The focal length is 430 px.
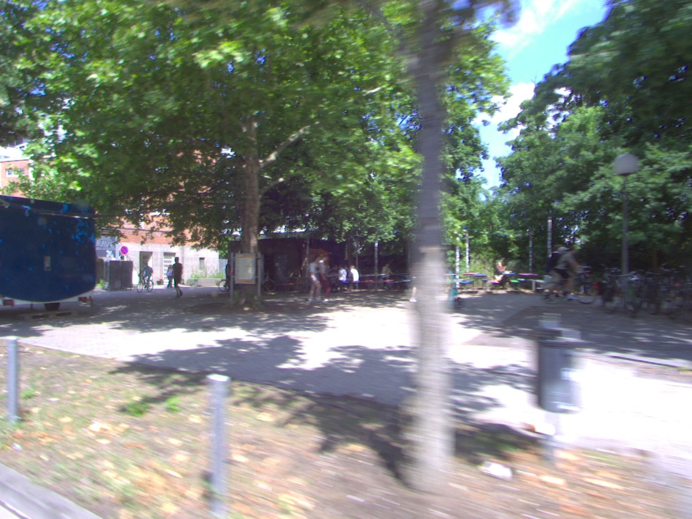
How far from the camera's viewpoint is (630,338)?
7668 millimetres

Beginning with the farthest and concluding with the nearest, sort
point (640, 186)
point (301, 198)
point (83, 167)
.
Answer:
point (301, 198) > point (640, 186) > point (83, 167)

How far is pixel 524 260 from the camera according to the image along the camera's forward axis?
24.3 meters

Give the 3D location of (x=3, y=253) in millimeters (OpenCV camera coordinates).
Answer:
(-8283, -130, 10356)

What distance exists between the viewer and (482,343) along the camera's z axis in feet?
23.7

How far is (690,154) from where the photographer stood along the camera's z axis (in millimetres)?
17469

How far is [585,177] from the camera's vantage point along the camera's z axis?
19.7 metres

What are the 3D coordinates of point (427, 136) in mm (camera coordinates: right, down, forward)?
(499, -715, 2616)

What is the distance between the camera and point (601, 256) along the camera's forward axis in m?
23.9

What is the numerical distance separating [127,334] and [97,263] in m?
4.85

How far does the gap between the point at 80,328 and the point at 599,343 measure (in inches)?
407

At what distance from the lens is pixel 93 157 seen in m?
8.68

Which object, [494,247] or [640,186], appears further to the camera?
[494,247]

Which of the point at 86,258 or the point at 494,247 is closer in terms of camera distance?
the point at 86,258

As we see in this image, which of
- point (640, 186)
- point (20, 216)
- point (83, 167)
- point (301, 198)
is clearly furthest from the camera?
point (301, 198)

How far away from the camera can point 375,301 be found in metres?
15.3

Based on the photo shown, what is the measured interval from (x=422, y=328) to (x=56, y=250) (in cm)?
971

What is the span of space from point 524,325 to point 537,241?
19.5 metres

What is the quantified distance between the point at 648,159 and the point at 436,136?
2012 cm

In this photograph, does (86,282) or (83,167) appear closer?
(83,167)

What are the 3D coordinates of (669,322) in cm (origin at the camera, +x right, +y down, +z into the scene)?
(738, 138, 975)

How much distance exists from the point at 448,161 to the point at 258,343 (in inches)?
219

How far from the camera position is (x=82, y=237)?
11.9 meters
